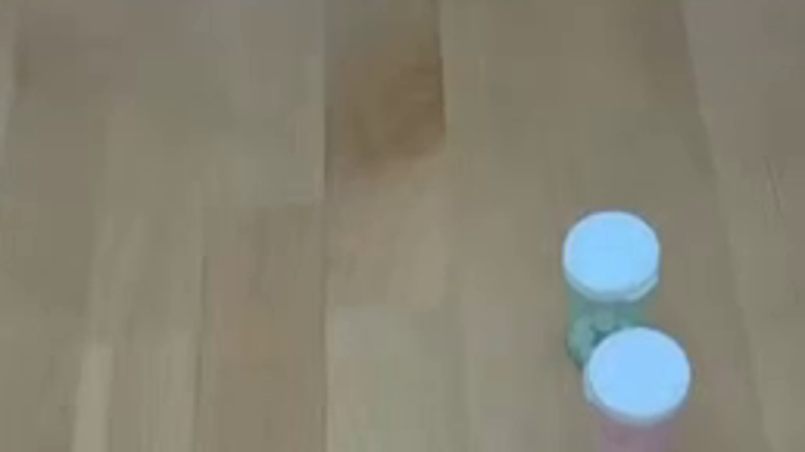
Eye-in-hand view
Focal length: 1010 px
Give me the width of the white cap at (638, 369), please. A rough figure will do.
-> 3 cm
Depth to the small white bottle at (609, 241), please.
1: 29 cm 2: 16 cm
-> 1
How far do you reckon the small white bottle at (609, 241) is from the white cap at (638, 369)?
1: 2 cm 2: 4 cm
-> 2
